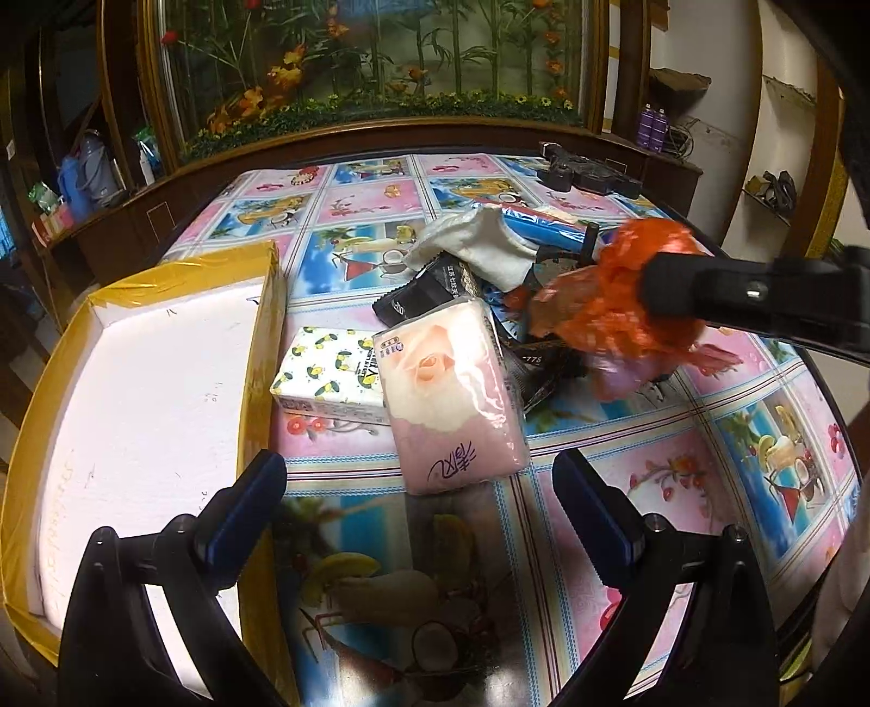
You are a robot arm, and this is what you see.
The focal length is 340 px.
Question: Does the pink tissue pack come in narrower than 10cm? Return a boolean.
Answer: True

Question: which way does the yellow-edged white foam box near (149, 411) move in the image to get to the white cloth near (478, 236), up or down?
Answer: Up

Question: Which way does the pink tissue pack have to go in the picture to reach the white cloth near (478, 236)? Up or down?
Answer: Up

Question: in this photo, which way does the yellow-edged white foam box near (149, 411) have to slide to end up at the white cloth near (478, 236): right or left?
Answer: Right

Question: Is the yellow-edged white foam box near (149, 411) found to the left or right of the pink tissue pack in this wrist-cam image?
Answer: Left

